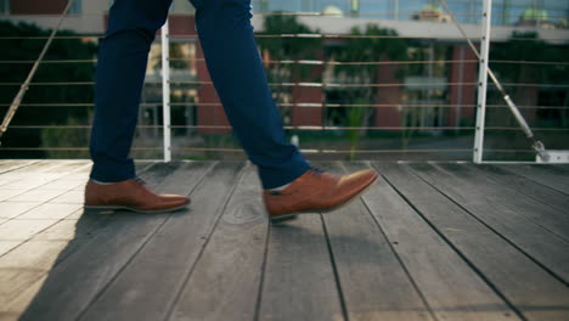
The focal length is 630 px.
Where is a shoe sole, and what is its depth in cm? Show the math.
Position in the image: (324, 209)
Endpoints: (272, 223), (378, 178)
Span in pixels = √((378 - 272)² + (223 - 178)²) = 115 px
Actual span ≈ 30.4 cm
Distance = focal length × actual span / span in pixels = 630 × 30.4 / 115 = 166.5 cm
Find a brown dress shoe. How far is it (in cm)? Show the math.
Position in the image: (316, 193)
Endpoints: (265, 206), (377, 176)
Span in pixels = √((377 - 265)² + (206 - 176)²) = 116 px
Actual span ≈ 29.8 cm
Distance = focal length × actual span / span in pixels = 630 × 29.8 / 116 = 161.8 cm
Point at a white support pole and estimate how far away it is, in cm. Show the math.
Position in the image: (165, 91)
Endpoints: (165, 21), (167, 161)
Span in pixels = √((167 - 165)² + (161 - 21)²) = 140 px
Actual span ≈ 61.2 cm
Distance = focal length × actual span / span in pixels = 630 × 61.2 / 140 = 275.4 cm
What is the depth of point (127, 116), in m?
1.76
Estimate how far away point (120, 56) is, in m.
1.72
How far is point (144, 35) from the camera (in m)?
1.74
